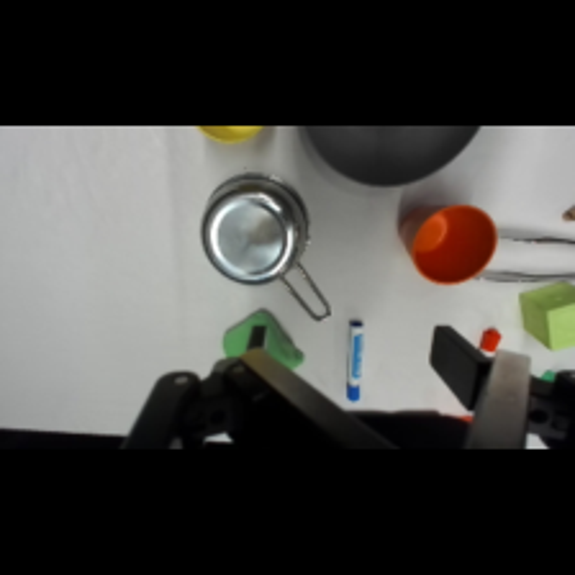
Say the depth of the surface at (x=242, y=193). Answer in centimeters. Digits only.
31.3
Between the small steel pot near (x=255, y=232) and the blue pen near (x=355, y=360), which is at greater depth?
blue pen
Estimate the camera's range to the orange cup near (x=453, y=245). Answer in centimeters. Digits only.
35.1
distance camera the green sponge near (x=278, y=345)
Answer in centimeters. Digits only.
39.9
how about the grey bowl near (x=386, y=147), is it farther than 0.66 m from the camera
No
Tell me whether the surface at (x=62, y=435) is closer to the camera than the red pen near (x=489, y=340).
No
